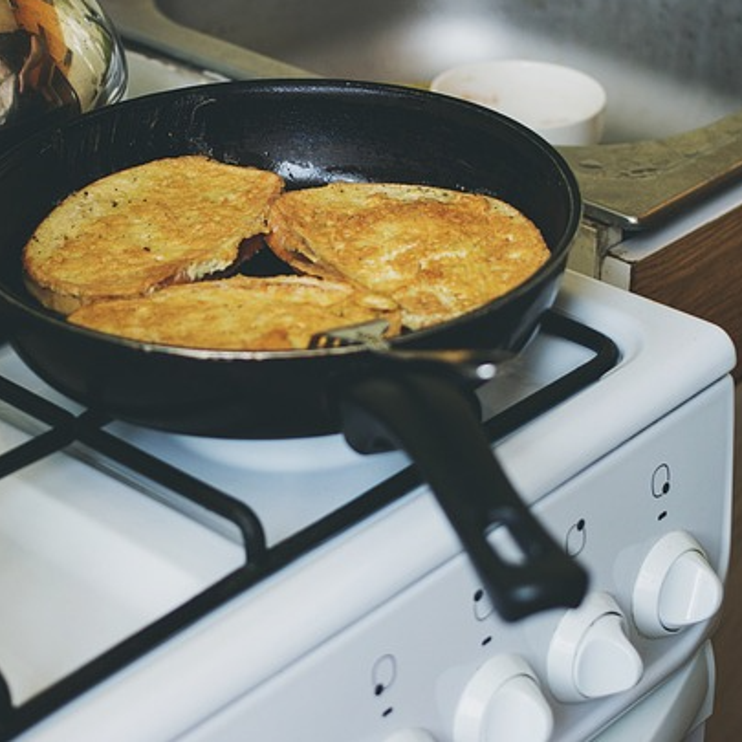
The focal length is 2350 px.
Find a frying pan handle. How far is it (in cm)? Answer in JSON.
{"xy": [464, 486], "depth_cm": 79.4}
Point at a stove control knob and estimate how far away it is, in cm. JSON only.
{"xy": [675, 587], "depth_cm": 98.0}
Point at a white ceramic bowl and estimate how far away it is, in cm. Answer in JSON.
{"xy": [534, 96], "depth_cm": 153.4}
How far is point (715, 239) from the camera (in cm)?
118.4
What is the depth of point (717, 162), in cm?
119.3
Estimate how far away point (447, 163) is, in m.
1.082
